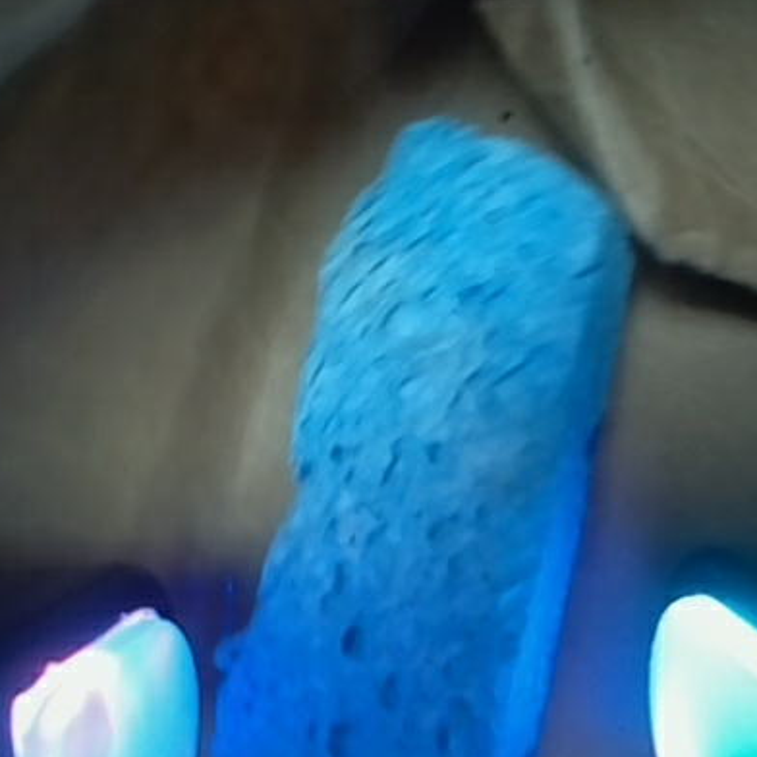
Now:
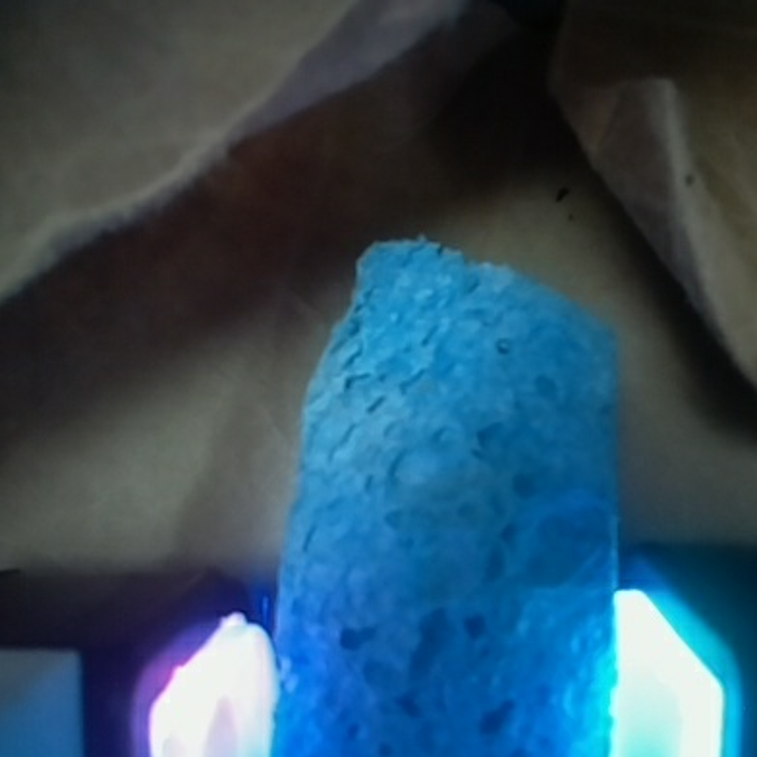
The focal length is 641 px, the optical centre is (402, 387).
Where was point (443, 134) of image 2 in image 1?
[404, 64]
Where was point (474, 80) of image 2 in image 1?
[432, 17]
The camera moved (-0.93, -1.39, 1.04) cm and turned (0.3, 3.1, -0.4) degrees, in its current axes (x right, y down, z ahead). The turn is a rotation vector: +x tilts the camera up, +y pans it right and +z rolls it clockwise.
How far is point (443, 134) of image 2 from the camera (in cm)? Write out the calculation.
Match in image 1: (404, 64)
Lens distortion: small
With the camera's turn undone = (404, 64) rotated by (-0.3, -3.1, 0.4) degrees = (372, 68)
Parallax in x = 372 - 443 = -71 px
Pixels from centre = 372 - 402 = -30 px
Depth = (focal length · move right - pixels from centre · move ahead) / parallax = (641 · (-0.93) - (-30) · 1.04) / (-71) = (-596.13 - (-31.2)) / (-71) = -564.93 / (-71) = 8.0 cm
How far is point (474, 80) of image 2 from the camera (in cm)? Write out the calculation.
Match in image 1: (432, 17)
Lens distortion: too large to triangulate
Depth ≈ 8.0 cm
